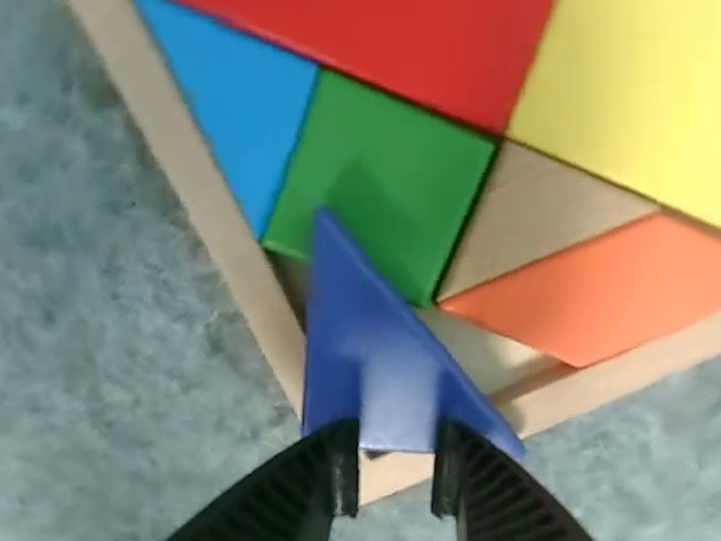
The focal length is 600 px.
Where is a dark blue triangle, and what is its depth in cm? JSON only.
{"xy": [374, 365], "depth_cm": 12.4}
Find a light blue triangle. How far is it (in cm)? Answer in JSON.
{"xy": [234, 94], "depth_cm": 11.3}
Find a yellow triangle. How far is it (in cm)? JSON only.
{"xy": [663, 109], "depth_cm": 11.8}
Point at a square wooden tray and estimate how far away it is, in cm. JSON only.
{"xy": [176, 135], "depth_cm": 11.5}
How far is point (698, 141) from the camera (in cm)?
12.1
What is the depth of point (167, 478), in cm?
14.1
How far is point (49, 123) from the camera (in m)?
0.118
